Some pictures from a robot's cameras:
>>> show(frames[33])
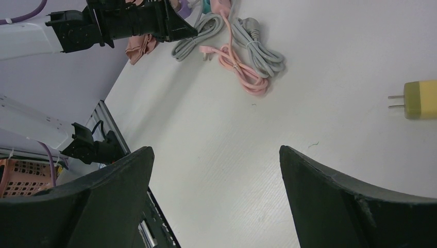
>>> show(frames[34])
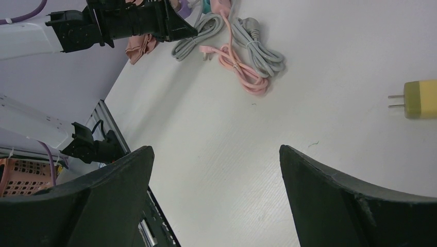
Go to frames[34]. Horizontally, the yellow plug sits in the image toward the right.
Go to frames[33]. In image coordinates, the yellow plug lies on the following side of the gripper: right.
